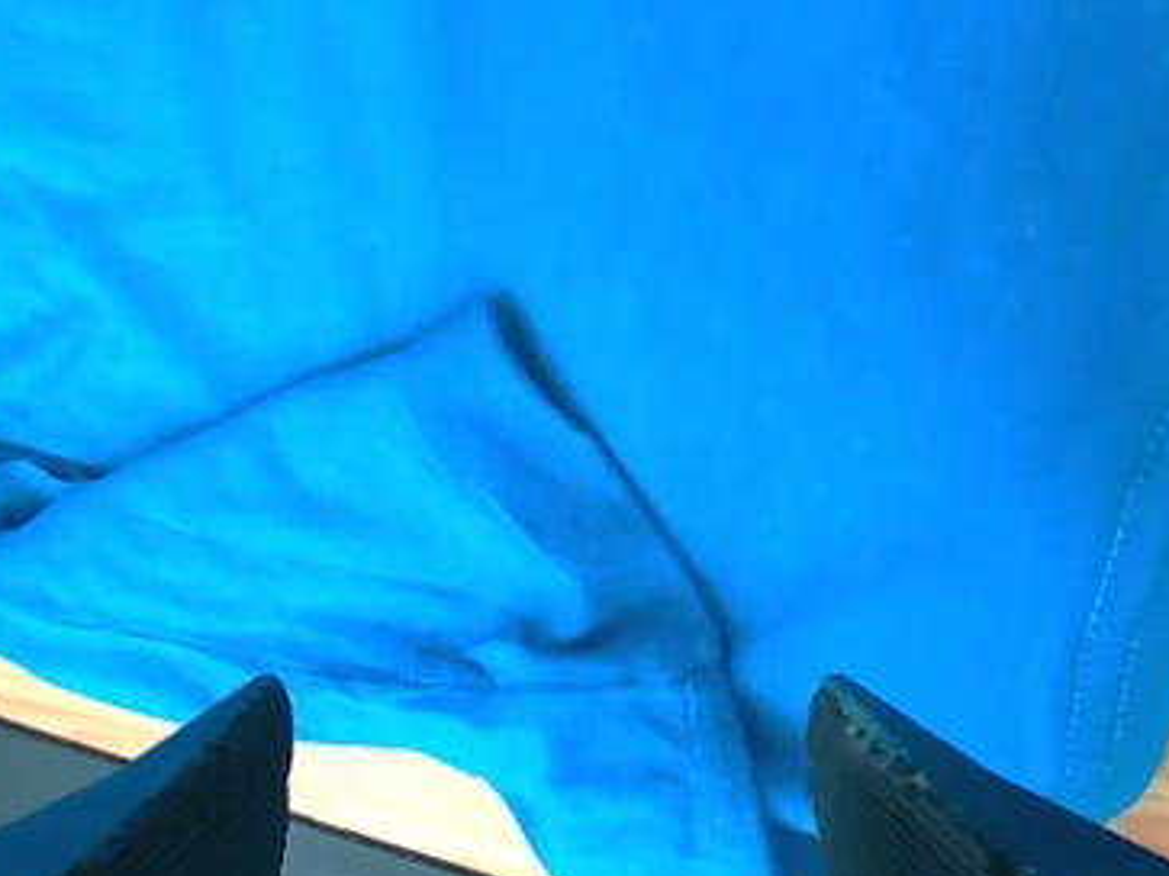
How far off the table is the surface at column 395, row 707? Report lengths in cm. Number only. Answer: 2.4
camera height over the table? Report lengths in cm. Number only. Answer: 17.6
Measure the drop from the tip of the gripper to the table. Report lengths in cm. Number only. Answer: 7.8
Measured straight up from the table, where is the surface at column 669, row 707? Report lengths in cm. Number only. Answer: 1.7
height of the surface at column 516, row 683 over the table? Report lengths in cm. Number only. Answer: 2.0
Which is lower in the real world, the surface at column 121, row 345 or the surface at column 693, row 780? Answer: surface at column 121, row 345
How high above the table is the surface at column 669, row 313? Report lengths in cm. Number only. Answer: 0.0
